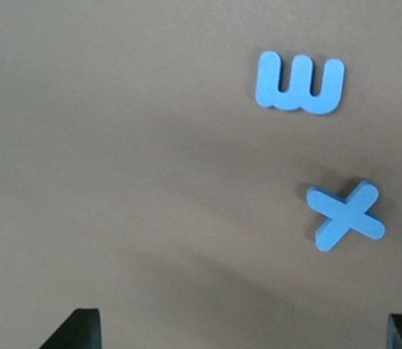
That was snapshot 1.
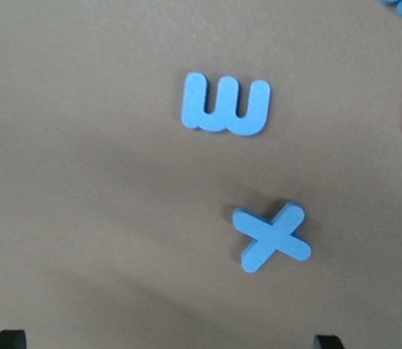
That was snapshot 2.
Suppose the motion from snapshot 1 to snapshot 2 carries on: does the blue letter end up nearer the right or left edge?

left

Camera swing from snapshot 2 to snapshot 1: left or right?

left

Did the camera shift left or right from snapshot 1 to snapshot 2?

right

